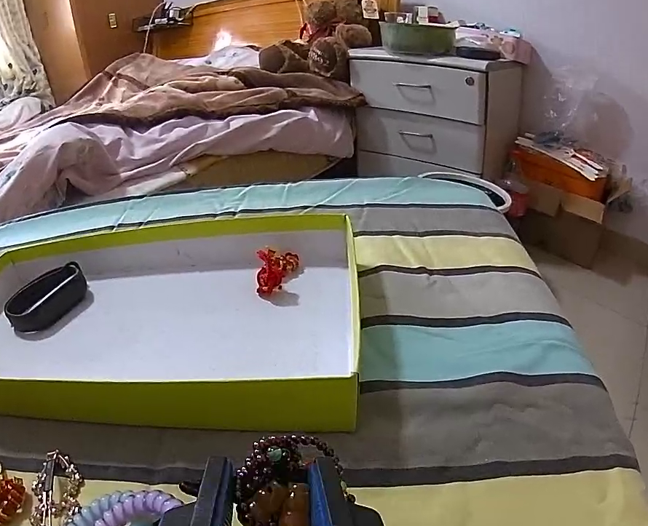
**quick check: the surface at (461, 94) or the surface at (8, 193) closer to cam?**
the surface at (8, 193)

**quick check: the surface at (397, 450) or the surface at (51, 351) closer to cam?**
the surface at (397, 450)

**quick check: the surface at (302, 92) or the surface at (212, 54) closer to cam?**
the surface at (302, 92)

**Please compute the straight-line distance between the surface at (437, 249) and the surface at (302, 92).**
99.4 cm

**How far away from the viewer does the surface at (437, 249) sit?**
31.7 cm

